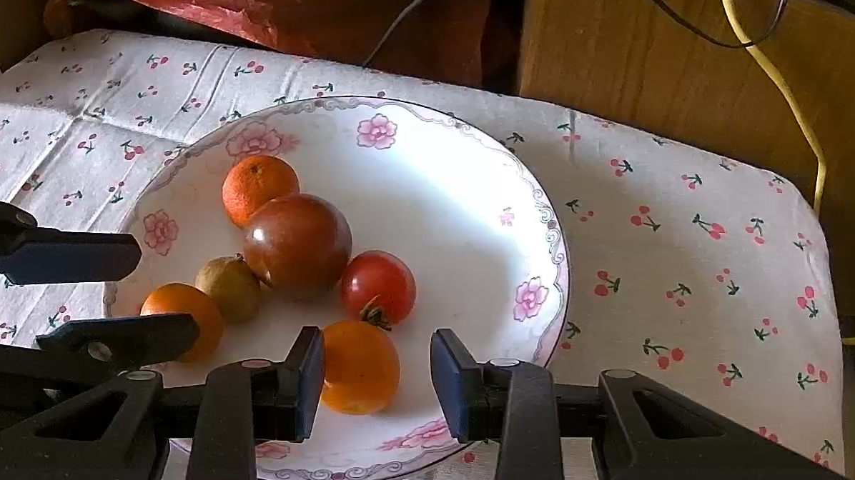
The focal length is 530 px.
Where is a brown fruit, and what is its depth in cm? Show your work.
Location: (298, 242)
Endpoints: (249, 220), (343, 267)
Size in pixels = √((343 − 249)² + (267 − 220)²) = 105 px
Real size ≈ 4.0 cm
Distance from the camera = focal length × real size ÷ size in pixels = 530 × 4.0 ÷ 105 = 20.2 cm
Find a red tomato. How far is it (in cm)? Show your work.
Location: (377, 287)
Endpoints: (341, 276), (415, 299)
Size in pixels = √((415 − 341)² + (299 − 276)²) = 77 px
Real size ≈ 2.9 cm
Distance from the camera = focal length × real size ÷ size in pixels = 530 × 2.9 ÷ 77 = 20.0 cm
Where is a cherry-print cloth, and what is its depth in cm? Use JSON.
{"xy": [699, 261], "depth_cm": 21.5}
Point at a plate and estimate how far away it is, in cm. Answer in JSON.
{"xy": [430, 190], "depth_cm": 24.3}
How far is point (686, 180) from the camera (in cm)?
24.1
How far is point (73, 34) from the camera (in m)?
0.372
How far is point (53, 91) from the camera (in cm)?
32.5
